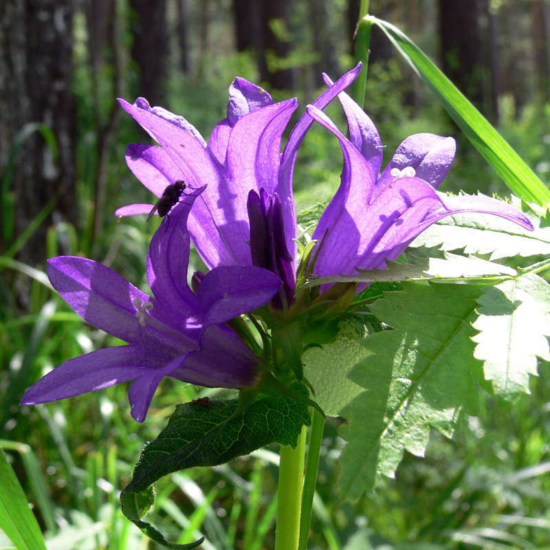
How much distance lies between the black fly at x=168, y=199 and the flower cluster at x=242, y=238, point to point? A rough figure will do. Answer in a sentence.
The distance is about 12 mm.
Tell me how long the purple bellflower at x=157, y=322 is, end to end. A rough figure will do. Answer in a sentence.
It comes to about 35 mm.
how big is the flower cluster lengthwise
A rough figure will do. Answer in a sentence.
It measures roughly 64 mm.
